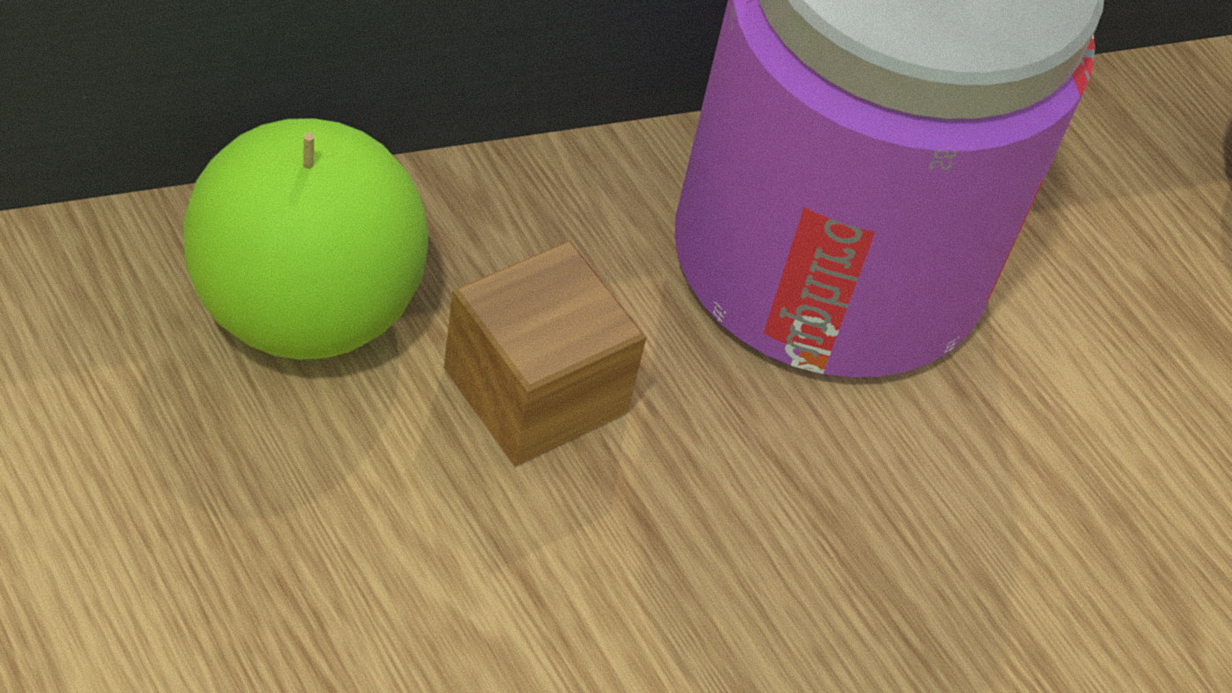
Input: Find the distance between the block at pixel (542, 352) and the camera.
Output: 49.4 cm
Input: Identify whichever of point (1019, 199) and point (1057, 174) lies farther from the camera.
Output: Point (1057, 174)
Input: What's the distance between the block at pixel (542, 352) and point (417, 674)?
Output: 8.2 cm
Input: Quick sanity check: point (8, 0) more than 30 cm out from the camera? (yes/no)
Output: Yes
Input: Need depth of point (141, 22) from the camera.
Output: 50.2 cm
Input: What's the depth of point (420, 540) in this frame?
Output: 49.8 cm
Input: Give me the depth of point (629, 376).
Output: 51.3 cm
